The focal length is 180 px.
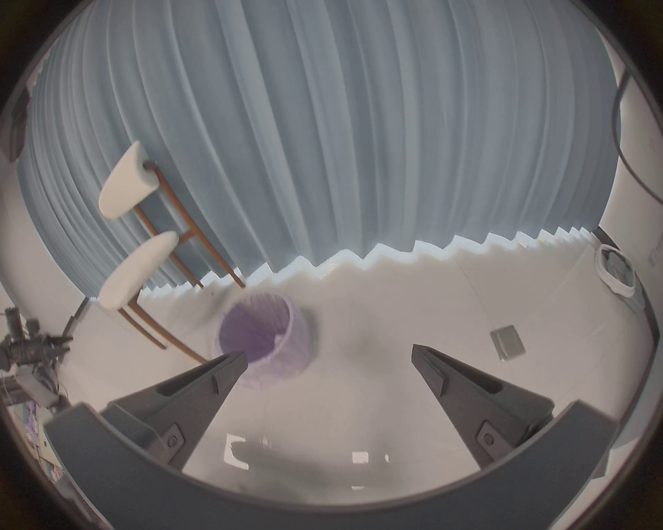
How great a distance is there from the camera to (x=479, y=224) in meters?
0.674

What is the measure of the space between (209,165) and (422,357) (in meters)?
0.794

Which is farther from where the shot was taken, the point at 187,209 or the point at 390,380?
the point at 187,209

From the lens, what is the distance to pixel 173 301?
0.927 m

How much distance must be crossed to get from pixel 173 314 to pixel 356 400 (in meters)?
1.093

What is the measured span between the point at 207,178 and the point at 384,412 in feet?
3.229

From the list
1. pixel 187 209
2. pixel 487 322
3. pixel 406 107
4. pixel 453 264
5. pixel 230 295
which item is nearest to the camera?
pixel 406 107

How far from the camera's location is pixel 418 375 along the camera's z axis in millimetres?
453

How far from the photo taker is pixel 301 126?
457 mm

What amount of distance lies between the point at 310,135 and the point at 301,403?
827 mm

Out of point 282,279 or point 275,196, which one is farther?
point 282,279

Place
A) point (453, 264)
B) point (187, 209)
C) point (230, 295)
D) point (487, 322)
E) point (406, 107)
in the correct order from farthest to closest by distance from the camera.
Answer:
point (230, 295), point (453, 264), point (187, 209), point (487, 322), point (406, 107)

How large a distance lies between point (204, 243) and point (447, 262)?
3.557ft

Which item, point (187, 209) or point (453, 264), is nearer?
point (187, 209)

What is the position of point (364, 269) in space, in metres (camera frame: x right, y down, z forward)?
(0.155, 0.016, 0.811)

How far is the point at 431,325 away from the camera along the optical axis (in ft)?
1.817

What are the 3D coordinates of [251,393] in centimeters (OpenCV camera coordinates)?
(-26.6, 42.8, 49.0)

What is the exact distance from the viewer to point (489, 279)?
61.0 cm

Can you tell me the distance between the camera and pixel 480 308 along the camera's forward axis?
54.0 cm

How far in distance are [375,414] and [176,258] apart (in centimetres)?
113.6

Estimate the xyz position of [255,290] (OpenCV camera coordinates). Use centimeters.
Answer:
(-38.0, 12.4, 85.7)

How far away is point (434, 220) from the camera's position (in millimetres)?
691

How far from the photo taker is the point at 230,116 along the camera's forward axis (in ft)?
1.344
